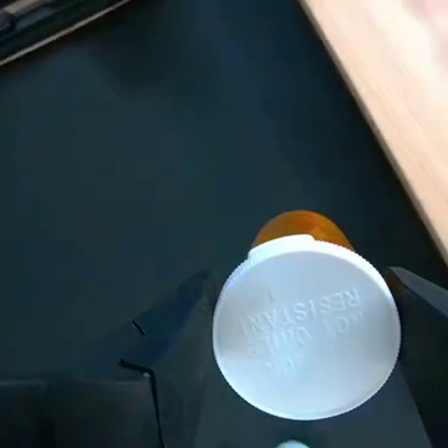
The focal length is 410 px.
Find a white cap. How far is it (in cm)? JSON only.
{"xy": [306, 319], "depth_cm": 9.2}
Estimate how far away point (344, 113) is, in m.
0.304
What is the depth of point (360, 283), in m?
0.090
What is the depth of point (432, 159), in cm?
24.0
